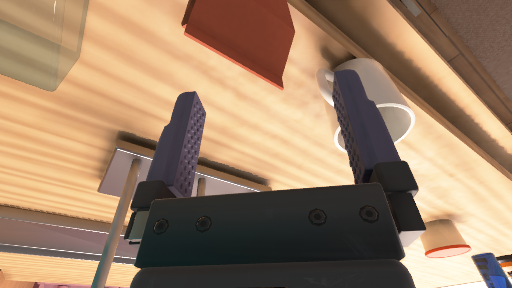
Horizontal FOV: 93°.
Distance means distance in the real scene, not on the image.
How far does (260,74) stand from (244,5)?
5.2 cm

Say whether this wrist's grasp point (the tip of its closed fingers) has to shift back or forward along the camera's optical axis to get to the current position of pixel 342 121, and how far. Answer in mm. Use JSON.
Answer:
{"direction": "back", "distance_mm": 18}

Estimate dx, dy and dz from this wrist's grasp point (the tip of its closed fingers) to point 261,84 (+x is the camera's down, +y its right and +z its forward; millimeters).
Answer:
(-56, 3, 212)

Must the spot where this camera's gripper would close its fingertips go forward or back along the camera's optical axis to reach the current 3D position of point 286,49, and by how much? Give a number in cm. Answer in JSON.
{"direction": "forward", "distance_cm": 6.7}

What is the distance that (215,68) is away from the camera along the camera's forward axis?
0.317 m

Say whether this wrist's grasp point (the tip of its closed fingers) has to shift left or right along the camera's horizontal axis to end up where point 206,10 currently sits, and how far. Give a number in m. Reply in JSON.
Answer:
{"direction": "left", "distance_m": 0.037}

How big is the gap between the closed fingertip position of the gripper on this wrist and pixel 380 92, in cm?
19.2

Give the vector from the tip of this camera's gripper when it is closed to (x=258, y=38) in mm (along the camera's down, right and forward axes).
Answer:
(-52, -3, 54)

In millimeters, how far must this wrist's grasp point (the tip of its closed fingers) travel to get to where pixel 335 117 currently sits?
185

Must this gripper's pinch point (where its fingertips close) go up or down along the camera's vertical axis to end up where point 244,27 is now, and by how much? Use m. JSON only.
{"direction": "up", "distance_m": 0.057}

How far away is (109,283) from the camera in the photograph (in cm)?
138.1

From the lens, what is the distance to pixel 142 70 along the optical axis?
31.5cm

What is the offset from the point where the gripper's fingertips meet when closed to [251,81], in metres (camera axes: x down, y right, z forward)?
(-0.059, -0.011, 0.208)

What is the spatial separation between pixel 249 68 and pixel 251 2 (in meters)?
0.052

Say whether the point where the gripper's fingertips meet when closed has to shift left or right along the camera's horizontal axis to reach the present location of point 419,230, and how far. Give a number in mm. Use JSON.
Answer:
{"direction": "right", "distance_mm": 41}

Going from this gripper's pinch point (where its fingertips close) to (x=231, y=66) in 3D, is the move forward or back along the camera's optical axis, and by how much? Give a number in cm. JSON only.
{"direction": "forward", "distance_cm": 18.8}

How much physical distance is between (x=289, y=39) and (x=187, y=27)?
0.083 metres

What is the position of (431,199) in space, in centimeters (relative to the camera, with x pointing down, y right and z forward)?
(14.9, 47.2, 66.0)

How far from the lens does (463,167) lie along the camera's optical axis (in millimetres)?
535

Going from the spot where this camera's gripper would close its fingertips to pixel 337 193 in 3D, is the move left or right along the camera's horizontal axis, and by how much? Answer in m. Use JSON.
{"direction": "right", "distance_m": 0.018}
